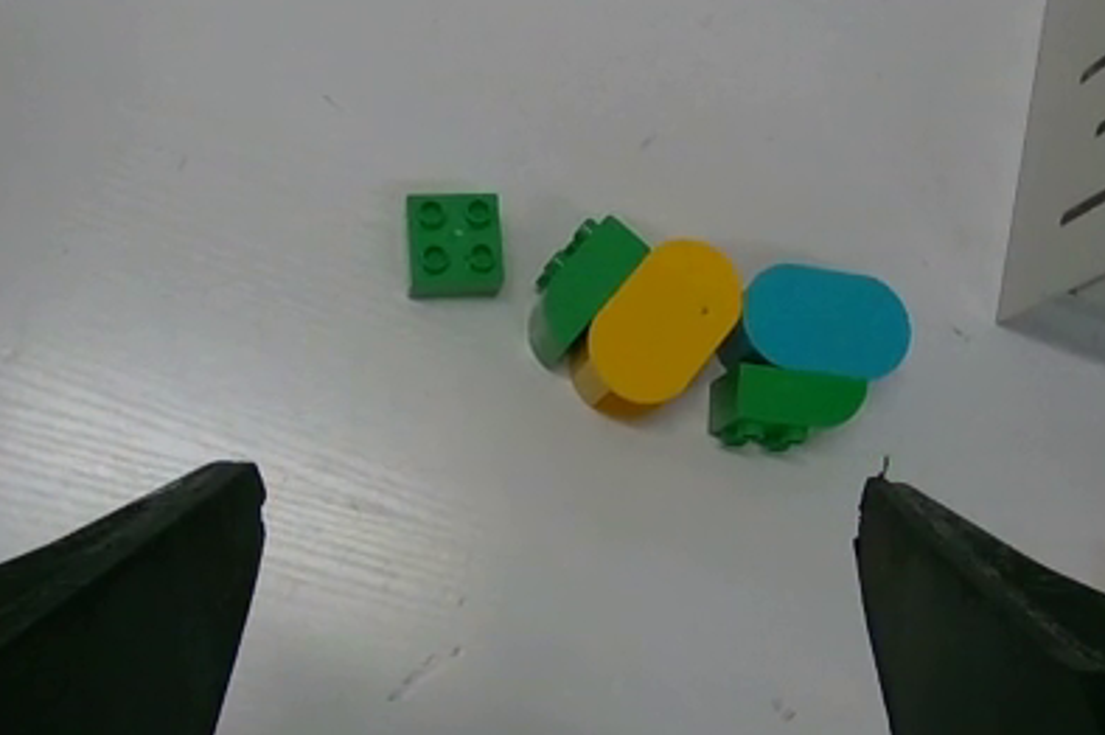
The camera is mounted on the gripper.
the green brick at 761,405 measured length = 0.047 m.
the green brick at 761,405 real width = 0.028 m.
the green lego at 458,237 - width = 0.030 m.
